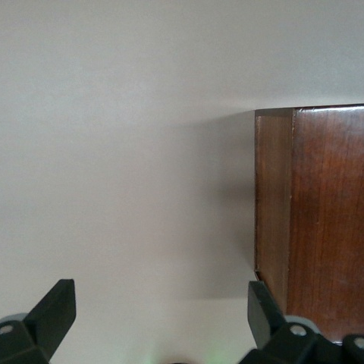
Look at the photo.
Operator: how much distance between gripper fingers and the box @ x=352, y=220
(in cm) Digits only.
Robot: 33.0
